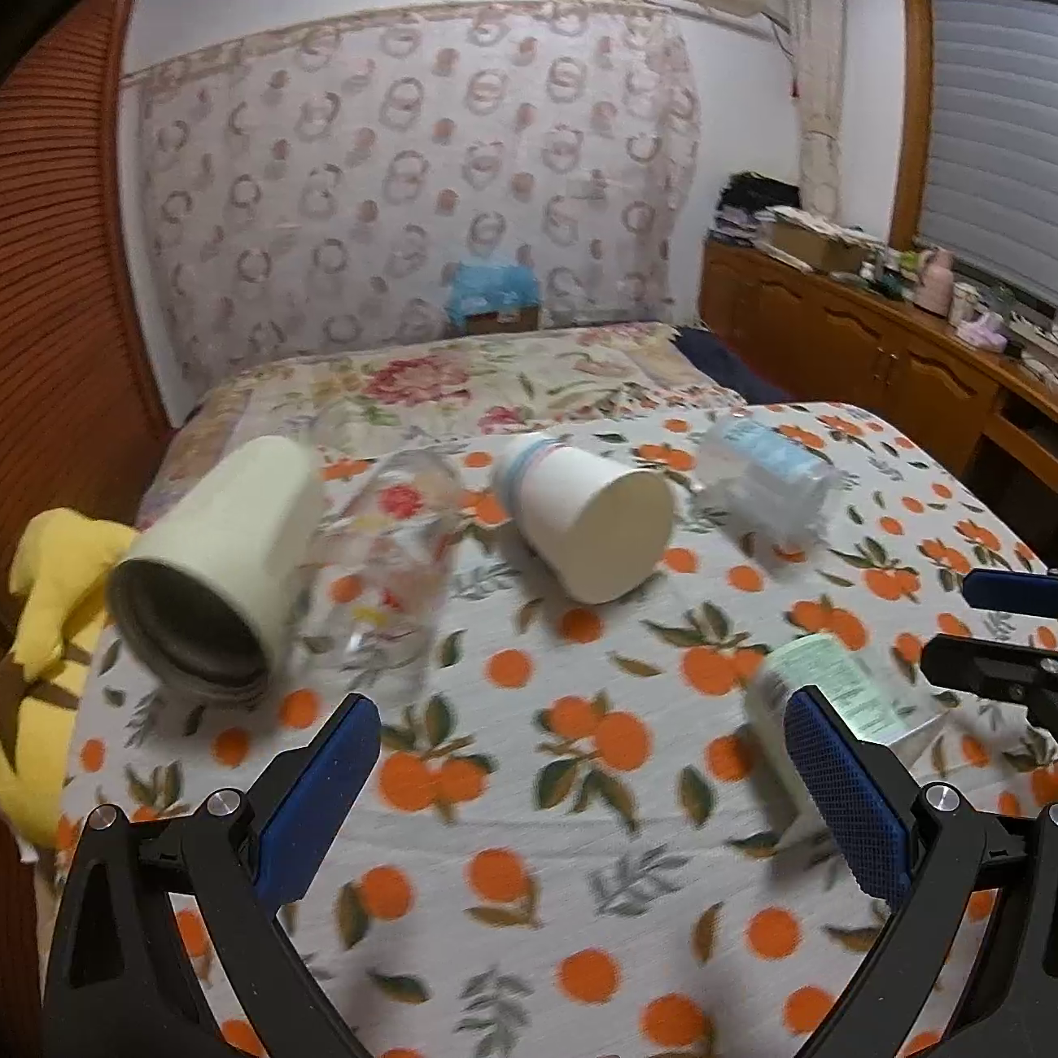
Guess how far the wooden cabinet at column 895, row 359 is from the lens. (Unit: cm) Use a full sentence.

The wooden cabinet at column 895, row 359 appears at a camera distance of 122.5 centimeters.

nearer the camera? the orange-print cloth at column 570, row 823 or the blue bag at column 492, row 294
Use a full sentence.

Depth-wise, of the orange-print cloth at column 570, row 823 and the blue bag at column 492, row 294, the nearer is the orange-print cloth.

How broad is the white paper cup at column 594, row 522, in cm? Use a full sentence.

In reality, the white paper cup at column 594, row 522 is 6.0 centimeters wide.

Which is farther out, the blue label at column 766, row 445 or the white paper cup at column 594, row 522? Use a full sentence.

Of the blue label at column 766, row 445 and the white paper cup at column 594, row 522, the more distant from the viewpoint is the blue label.

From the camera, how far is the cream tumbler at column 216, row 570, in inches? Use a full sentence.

From the viewpoint of this photo, the cream tumbler at column 216, row 570 is 6.0 inches away.

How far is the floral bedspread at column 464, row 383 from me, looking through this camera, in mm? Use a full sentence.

From the lens, the floral bedspread at column 464, row 383 is about 1093 millimeters away.

